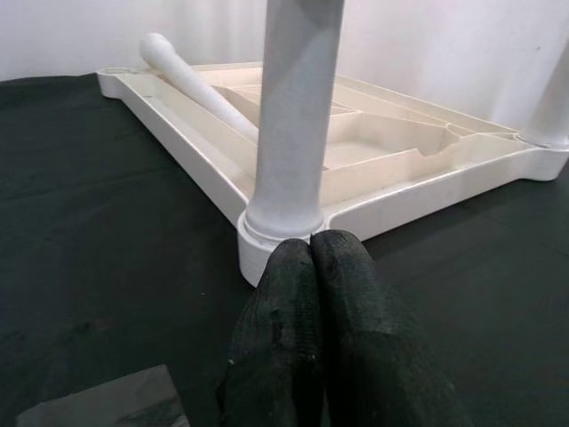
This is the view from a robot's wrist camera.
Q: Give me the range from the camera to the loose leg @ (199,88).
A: Roughly 15.7in.
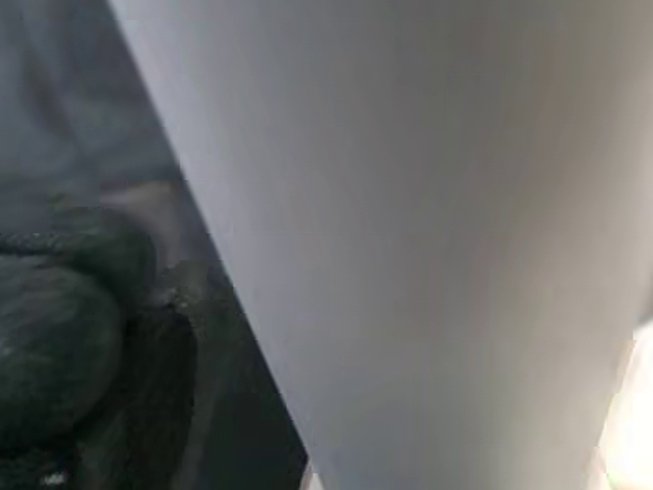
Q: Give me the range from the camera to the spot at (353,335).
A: Roughly 2.7in.
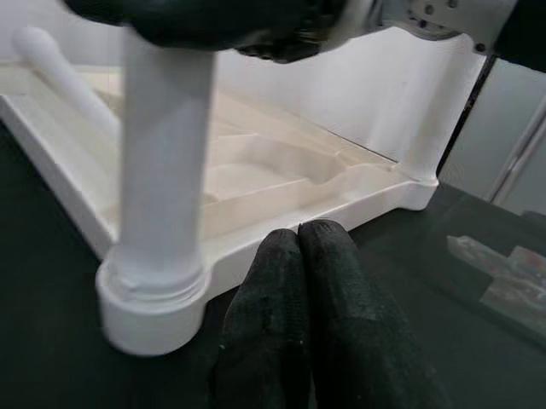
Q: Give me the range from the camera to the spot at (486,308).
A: Roughly 10.6in.
